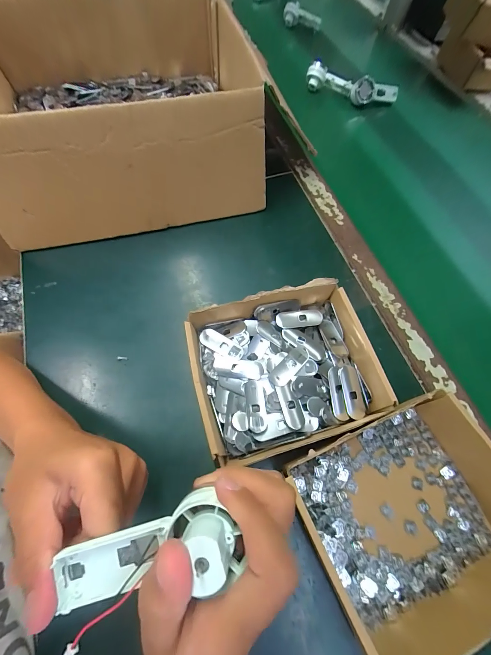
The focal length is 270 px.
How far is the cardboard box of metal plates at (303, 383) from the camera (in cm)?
27.6
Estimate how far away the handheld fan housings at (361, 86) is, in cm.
52.3
